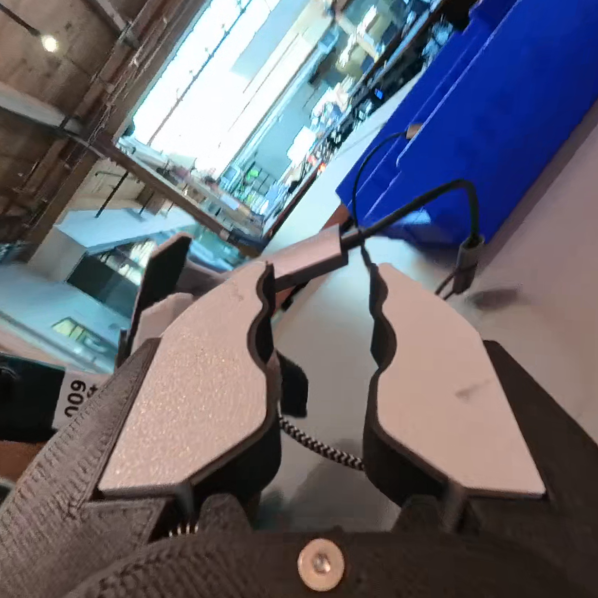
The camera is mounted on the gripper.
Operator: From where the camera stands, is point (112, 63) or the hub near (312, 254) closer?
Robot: the hub near (312, 254)
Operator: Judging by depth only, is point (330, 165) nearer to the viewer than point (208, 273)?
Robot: nope
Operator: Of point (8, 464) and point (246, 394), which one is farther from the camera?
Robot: point (8, 464)
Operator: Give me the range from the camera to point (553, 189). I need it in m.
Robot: 0.275 m
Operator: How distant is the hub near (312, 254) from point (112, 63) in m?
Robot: 5.913 m
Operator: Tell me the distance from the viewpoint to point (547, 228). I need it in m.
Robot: 0.254 m
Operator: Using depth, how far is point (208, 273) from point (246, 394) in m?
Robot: 0.135 m
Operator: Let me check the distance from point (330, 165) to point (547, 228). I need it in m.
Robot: 1.530 m
